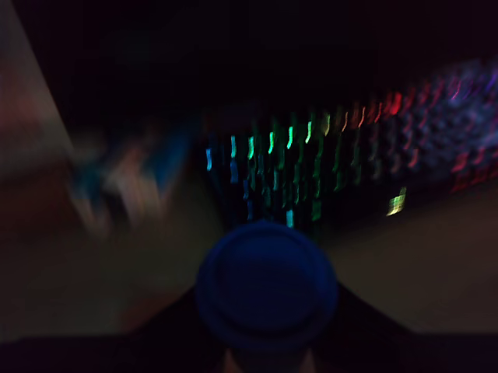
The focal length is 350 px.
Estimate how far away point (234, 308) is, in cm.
8.4
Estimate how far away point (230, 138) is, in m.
0.30
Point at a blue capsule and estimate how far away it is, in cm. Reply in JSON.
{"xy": [266, 285], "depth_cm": 8.8}
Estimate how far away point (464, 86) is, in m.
0.36
